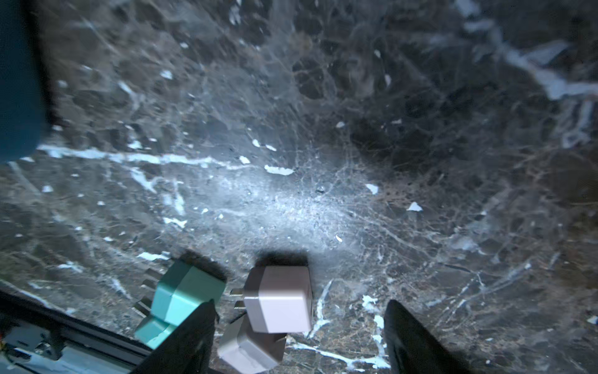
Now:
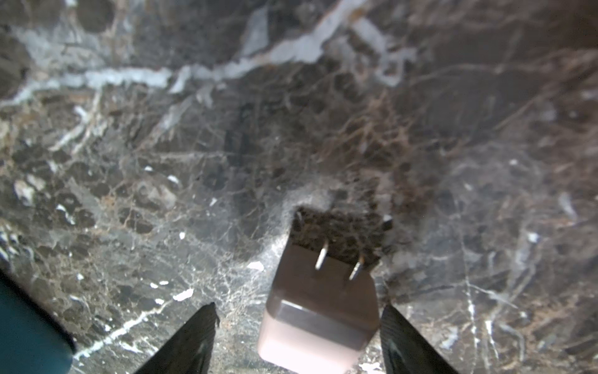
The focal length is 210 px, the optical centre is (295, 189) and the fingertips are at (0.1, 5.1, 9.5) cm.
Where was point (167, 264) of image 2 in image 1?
[295, 136]
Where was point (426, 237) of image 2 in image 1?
[488, 236]
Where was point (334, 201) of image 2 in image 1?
[469, 182]
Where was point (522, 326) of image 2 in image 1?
[475, 309]
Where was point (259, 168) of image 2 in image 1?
[454, 128]
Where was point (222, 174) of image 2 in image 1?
[427, 109]
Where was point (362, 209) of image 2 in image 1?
[478, 199]
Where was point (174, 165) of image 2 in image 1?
[401, 71]
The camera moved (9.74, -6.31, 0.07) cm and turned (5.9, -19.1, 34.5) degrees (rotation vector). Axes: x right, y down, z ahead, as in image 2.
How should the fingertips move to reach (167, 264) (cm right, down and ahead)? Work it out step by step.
Match in image 1: (295, 136)
Lens distortion: small
With the camera's turn undone = (295, 136) rotated by (-5.9, 19.1, -34.5) degrees = (338, 145)
Shift in x = 338 - 167 = 171 px
Pixels from centre = 338 - 295 = 43 px
Depth = (focal length * move right - pixels from centre * move ahead) / shift = (210 * 9.74 - 43 * 0.07) / 171 = (2045.4 - 3.01) / 171 = 2042.39 / 171 = 11.9 cm
Right of the camera ≈ -7.3 cm
Down from the camera ≈ 4.0 cm
From the fingertips = (right, down, depth) - fingertips = (-7.3, 4.0, 11.9) - (0.1, 5.1, 9.5) = (-7.4, -1.1, 2.4) cm
Between the fingers? no
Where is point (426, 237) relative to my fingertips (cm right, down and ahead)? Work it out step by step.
Match in image 1: (488, 236)
Lens distortion: small
With the camera's turn undone = (488, 236) rotated by (-5.9, 19.1, -34.5) degrees = (676, 77)
Shift in x = 676 - 426 = 250 px
Pixels from centre = 676 - 295 = 381 px
Depth = (focal length * move right - pixels from centre * move ahead) / shift = (210 * 9.74 - 381 * 0.07) / 250 = (2045.4 - 26.67) / 250 = 2018.73 / 250 = 8.1 cm
Right of the camera ≈ 5.0 cm
Down from the camera ≈ 1.7 cm
From the fingertips = (right, down, depth) - fingertips = (5.0, 1.7, 8.1) - (0.1, 5.1, 9.5) = (4.9, -3.4, -1.4) cm
Between the fingers? no
